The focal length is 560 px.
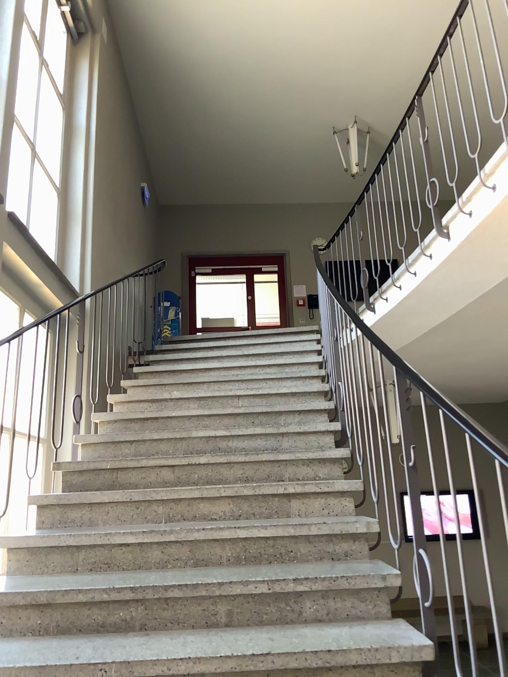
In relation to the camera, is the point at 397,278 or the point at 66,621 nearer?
the point at 66,621

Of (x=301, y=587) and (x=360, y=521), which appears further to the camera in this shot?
(x=360, y=521)

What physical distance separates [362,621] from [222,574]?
0.53 m

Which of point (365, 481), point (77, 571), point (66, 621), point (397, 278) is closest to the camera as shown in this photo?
point (66, 621)

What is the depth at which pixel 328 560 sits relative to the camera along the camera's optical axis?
7.46 ft

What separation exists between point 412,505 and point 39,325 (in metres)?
2.12

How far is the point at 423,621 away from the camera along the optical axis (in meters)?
1.81

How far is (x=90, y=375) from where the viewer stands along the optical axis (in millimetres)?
3736

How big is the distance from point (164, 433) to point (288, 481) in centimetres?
102

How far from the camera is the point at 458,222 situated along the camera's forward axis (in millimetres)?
3242

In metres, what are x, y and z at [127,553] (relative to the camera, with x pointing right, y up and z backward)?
(-0.52, -0.92, -2.34)

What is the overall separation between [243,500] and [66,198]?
314cm

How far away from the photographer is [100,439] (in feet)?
11.6

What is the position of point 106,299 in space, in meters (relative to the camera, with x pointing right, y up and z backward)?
(-1.11, 0.25, -4.27)

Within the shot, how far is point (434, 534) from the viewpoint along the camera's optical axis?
6.09ft

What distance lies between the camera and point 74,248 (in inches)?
184

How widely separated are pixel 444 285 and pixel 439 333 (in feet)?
3.01

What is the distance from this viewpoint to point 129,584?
2037 millimetres

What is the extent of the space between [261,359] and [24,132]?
2.44 m

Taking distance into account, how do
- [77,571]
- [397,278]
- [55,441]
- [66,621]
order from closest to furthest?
[66,621]
[77,571]
[55,441]
[397,278]

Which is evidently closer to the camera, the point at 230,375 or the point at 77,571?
the point at 77,571

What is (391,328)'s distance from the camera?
477 cm

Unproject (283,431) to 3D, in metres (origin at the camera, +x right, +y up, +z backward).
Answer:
(0.19, -0.63, -3.53)
